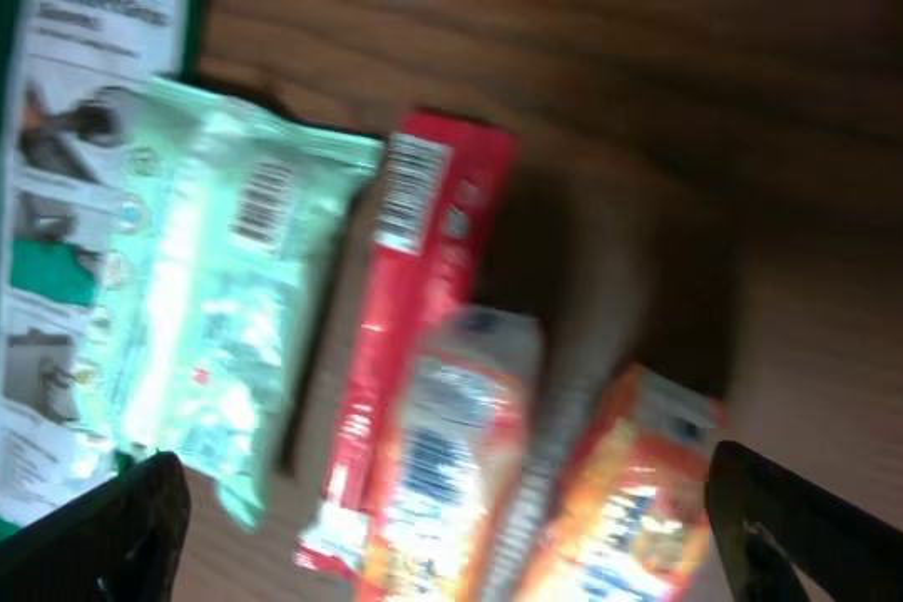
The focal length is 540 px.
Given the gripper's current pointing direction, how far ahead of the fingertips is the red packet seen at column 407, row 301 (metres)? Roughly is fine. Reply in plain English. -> Looking down the gripper's axis, the fingertips are behind the red packet seen at column 407, row 301 by 0.07 m.
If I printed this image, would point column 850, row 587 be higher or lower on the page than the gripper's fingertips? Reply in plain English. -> Point column 850, row 587 is lower in the image.
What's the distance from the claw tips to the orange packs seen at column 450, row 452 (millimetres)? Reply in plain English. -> Distance from the claw tips to the orange packs seen at column 450, row 452 is estimated at 20 mm.
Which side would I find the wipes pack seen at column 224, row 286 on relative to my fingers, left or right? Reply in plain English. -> Relative to the end effector, the wipes pack seen at column 224, row 286 falls on the left.
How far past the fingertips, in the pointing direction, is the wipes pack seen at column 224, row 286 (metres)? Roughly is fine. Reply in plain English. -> Measured along the approach axis, the fingertips are short of the wipes pack seen at column 224, row 286 by 0.08 m.
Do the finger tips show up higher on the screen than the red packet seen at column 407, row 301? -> No.
